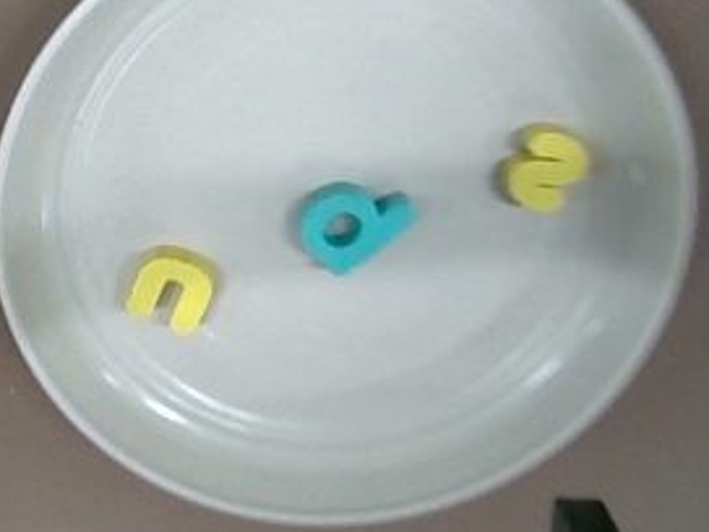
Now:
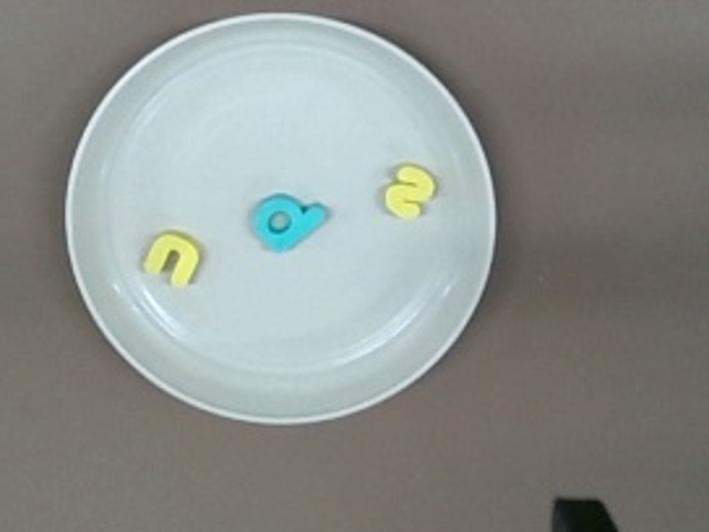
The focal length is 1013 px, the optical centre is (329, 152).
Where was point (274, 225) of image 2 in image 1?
[333, 233]
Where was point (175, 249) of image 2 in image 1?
[175, 278]
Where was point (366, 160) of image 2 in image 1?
[478, 123]
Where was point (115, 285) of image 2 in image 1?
[79, 334]
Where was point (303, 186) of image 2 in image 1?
[377, 169]
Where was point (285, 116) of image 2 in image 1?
[348, 58]
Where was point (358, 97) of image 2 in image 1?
[469, 25]
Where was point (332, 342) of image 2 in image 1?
[419, 399]
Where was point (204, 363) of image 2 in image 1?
[225, 443]
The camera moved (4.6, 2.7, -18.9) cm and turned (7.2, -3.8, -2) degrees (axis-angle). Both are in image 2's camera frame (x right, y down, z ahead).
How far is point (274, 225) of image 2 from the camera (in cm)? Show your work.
In image 1: (333, 233)
Lens distortion: small
Corrected for the turn = (333, 233) rotated by (-7.2, 3.8, 2) degrees = (396, 365)
Shift in y = 365 − 225 = 140 px
Pixels from centre = 365 − 152 = 213 px
Depth = (focal length × move down − pixels from centre × move ahead) ÷ shift = (1013 × 2.7 − 213 × (-18.9)) ÷ 140 = (2735.1 − (-4025.7)) ÷ 140 = 6760.8 ÷ 140 = 48.3 cm
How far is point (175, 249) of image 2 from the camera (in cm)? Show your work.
In image 1: (175, 278)
Lens distortion: small
Corrected for the turn = (175, 278) rotated by (-7.2, 3.8, 2) degrees = (234, 404)
Shift in y = 404 − 249 = 155 px
Pixels from centre = 404 − 152 = 252 px
Depth = (focal length × move down − pixels from centre × move ahead) ÷ shift = (1013 × 2.7 − 252 × (-18.9)) ÷ 155 = (2735.1 − (-4762.8)) ÷ 155 = 7497.9 ÷ 155 = 48.4 cm
